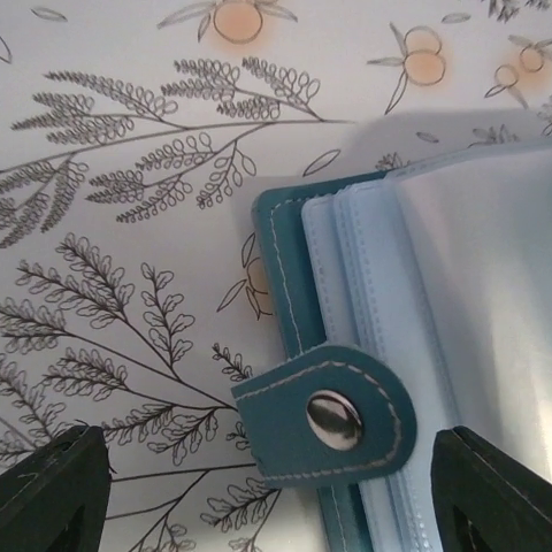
**Please report the distance between the fingertips and the card holder near [527, 269]. Measure in centimeters. A rough figure will do.**
I'd put it at 7cm.

